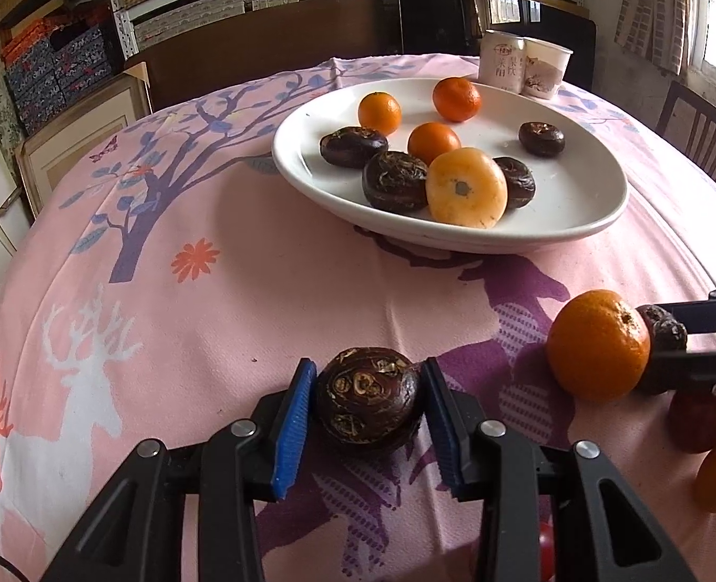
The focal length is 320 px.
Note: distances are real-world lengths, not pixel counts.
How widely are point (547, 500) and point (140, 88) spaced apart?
1.23 metres

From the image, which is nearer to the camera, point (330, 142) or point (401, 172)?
point (401, 172)

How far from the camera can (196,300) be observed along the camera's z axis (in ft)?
0.52

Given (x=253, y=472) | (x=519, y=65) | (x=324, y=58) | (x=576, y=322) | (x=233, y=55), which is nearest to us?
(x=253, y=472)

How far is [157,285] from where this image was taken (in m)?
0.17

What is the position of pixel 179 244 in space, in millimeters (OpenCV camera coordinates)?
(-117, -30, 188)

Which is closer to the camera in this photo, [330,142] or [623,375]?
[623,375]

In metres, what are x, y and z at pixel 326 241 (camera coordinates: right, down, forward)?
(-0.018, -0.027, 0.177)

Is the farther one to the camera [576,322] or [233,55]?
[233,55]

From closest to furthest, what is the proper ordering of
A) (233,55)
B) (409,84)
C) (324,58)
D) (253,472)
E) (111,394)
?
(253,472), (111,394), (409,84), (233,55), (324,58)

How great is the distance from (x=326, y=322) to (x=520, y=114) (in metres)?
0.27

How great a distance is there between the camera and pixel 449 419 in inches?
3.23

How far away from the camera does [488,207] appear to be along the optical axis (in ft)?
0.46

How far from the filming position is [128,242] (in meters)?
0.20

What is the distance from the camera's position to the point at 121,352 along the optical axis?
13.9cm

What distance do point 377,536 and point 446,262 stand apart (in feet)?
0.43

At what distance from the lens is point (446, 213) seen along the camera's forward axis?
147mm

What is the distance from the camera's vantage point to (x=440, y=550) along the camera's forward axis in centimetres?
8.2

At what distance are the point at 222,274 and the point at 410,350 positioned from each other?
0.11m

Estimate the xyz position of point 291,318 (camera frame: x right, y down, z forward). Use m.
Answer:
(-0.031, 0.013, 0.148)

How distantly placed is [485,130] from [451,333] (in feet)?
0.70

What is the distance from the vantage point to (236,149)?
0.27 metres

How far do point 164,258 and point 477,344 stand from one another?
0.19 m
